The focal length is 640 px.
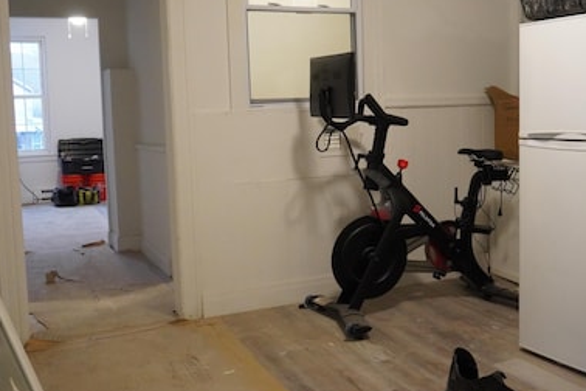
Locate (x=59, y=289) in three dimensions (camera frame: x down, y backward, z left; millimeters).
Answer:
(652, -4519, 1628)

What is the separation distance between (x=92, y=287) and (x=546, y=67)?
330 cm

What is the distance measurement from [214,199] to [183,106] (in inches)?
22.3

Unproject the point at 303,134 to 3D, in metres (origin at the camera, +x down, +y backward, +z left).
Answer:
(-0.38, -3.93, -0.06)

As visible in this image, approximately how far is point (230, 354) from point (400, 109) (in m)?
1.97

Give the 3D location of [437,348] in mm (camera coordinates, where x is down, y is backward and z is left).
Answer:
(758, -3178, -721)

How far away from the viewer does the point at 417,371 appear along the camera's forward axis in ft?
9.55

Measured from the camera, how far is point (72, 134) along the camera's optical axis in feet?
31.0

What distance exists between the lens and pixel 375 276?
366 centimetres

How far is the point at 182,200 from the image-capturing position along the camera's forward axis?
366 centimetres

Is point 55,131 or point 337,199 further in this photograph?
point 55,131

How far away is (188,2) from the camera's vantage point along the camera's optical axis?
3.55 m

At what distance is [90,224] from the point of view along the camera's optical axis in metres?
7.24

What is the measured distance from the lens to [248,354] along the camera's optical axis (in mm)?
3177

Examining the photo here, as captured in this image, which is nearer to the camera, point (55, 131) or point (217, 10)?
point (217, 10)

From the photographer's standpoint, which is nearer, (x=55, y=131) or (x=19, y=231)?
(x=19, y=231)

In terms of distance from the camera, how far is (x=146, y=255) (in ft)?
17.9

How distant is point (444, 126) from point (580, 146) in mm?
1660

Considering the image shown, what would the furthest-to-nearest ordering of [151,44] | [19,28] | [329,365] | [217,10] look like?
[19,28], [151,44], [217,10], [329,365]

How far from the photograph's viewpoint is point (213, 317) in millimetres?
3761

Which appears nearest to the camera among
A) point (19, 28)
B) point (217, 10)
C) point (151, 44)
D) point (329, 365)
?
point (329, 365)

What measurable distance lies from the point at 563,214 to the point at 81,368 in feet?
7.71

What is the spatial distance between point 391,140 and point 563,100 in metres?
1.51
